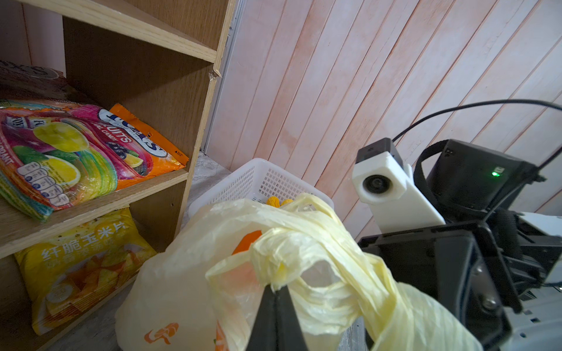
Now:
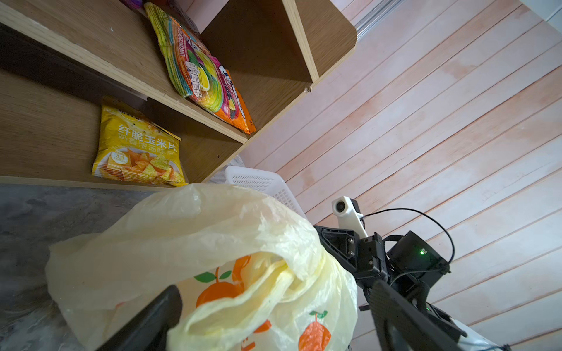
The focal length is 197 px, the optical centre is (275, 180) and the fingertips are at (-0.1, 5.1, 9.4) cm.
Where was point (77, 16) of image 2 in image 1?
out of view
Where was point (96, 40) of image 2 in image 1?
out of view
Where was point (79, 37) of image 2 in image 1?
out of view
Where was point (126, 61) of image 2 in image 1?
out of view
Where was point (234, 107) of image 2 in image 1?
[140, 160]
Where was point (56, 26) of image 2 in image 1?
out of view
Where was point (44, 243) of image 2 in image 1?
out of view
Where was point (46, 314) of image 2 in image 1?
out of view
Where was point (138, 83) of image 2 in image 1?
out of view
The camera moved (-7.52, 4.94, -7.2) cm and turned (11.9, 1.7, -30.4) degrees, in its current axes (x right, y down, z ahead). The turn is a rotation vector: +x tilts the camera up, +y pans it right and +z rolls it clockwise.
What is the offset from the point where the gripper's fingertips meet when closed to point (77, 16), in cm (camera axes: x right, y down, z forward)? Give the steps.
Match in image 1: out of view, so can't triangulate
Depth by eye ≈ 15.4 cm
Right of the camera ≈ -15.4 cm
Down from the camera ≈ -12.1 cm
From the fingertips = (right, down, depth) - fingertips = (-15.4, -12.1, 15.4) - (-0.1, 5.1, 9.4) = (-15.3, -17.2, 6.0) cm
Would the fingertips close on that exact spot? no
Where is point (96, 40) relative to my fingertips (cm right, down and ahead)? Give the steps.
Match in image 1: out of view, so can't triangulate
Depth by eye ≈ 15.6 cm
Right of the camera ≈ -14.2 cm
Down from the camera ≈ -10.5 cm
From the fingertips = (right, down, depth) - fingertips = (-14.2, -10.5, 15.6) - (-0.1, 5.1, 9.4) = (-14.1, -15.6, 6.2) cm
Would the fingertips close on that exact spot? no
